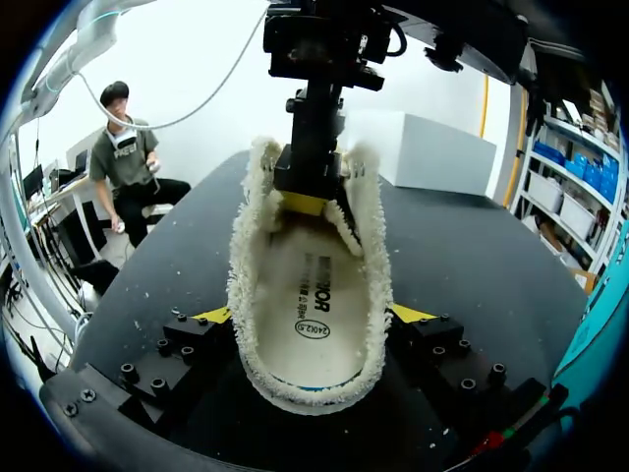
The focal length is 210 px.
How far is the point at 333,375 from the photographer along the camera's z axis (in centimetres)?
7.5

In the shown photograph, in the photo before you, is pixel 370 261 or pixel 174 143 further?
pixel 174 143

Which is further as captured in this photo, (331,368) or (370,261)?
(370,261)

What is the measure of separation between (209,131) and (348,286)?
1.515 m

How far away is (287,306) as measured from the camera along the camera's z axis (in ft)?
0.353

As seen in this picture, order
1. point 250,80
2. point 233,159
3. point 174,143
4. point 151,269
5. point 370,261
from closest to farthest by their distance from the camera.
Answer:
point 370,261
point 151,269
point 233,159
point 250,80
point 174,143

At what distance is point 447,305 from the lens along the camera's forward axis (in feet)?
0.452

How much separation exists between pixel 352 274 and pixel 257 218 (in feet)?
0.226

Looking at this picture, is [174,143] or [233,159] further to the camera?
[174,143]

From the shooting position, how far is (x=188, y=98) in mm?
1028

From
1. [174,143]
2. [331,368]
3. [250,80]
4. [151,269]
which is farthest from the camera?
[174,143]

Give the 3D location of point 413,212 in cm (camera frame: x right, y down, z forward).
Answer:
(13.9, -3.0, 27.8)

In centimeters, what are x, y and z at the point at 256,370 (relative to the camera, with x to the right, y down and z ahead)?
(-2.5, 5.6, 6.9)

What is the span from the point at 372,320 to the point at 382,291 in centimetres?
1.4

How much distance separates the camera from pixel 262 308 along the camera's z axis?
0.103 m

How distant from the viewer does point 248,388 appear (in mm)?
86

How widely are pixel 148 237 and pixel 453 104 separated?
183.1cm

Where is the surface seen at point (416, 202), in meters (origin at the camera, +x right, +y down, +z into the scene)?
(0.162, -0.052, 0.312)

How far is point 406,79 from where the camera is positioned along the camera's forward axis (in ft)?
3.461

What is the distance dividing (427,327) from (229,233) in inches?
7.92

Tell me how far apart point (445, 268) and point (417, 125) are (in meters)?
0.265

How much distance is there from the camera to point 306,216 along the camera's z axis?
179 millimetres

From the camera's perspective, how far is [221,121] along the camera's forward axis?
3.827ft
